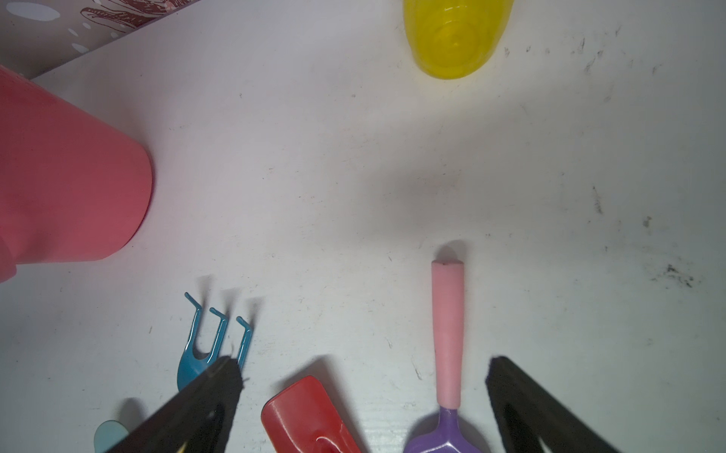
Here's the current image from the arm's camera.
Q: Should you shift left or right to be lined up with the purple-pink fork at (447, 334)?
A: right
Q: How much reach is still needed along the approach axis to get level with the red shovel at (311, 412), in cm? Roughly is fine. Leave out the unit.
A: 6
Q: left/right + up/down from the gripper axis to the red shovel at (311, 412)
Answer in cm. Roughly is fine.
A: 5 to the left, 14 down
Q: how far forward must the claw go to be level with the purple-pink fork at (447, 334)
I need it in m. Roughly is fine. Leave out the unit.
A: 0.08
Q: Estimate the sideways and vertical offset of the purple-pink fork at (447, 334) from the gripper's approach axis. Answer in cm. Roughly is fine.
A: 6 to the right, 7 down
